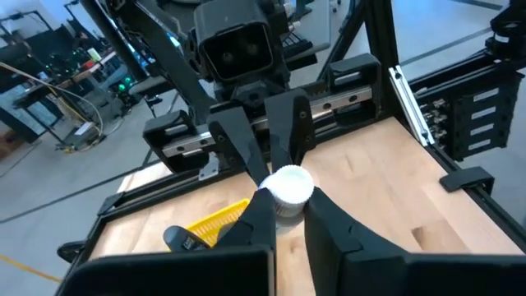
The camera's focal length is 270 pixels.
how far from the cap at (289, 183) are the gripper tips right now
1.4 centimeters
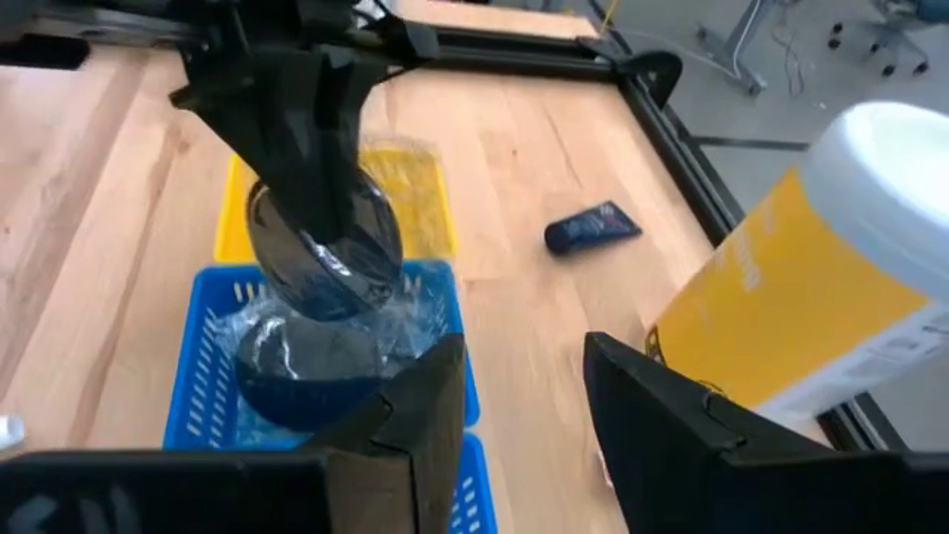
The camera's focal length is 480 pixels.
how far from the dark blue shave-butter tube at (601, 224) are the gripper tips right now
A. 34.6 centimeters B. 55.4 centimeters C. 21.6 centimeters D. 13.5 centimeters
A
